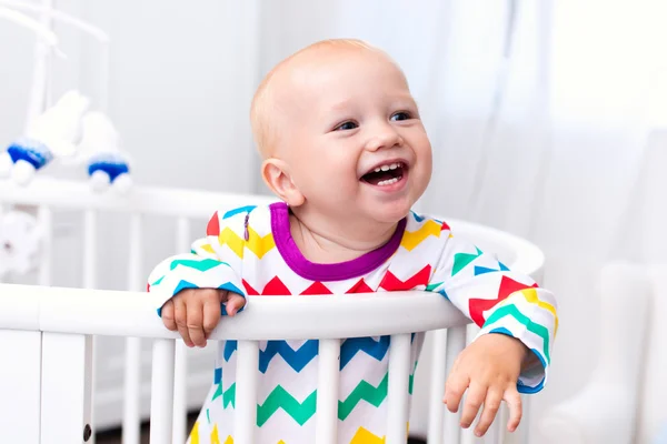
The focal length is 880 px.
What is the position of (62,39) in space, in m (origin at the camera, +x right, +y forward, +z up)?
(-0.53, 1.71, 0.36)

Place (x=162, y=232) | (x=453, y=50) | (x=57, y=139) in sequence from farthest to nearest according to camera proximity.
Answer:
(x=162, y=232), (x=453, y=50), (x=57, y=139)

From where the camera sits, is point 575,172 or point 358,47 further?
point 575,172

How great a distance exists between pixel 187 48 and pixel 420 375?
2.79ft

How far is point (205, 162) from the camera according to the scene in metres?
1.95

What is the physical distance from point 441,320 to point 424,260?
0.34 ft

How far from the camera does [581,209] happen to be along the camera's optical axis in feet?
4.41

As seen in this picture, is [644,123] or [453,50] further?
[453,50]

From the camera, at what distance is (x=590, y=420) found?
1223 mm

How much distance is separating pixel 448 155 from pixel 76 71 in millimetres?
753

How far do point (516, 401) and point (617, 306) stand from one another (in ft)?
2.08

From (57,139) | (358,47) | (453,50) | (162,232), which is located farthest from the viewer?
(162,232)

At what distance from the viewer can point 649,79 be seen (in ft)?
4.07

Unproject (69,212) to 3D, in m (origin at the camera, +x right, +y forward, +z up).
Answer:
(-0.52, 1.74, 0.02)

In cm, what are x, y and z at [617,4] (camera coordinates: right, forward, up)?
(41, 128, 32)

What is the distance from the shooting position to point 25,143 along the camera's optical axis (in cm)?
120

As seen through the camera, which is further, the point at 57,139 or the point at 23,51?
the point at 23,51

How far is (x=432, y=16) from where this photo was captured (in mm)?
1602

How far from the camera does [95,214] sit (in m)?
1.36

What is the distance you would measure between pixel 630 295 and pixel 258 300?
0.73 metres

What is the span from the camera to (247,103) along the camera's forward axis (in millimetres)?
2021

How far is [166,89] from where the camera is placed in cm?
187

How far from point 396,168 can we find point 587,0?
659 mm
